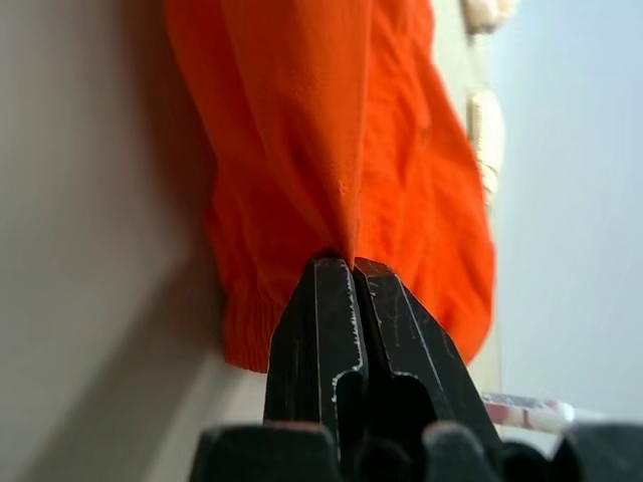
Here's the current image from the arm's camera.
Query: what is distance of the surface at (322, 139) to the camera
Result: 7.9 cm from the camera.
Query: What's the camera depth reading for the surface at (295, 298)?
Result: Around 7.2 cm.
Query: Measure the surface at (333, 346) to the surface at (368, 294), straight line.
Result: My estimate is 1.4 cm.
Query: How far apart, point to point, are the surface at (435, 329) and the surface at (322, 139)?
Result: Estimated: 4.2 cm.
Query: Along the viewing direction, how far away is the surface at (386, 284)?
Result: About 7.3 cm from the camera.
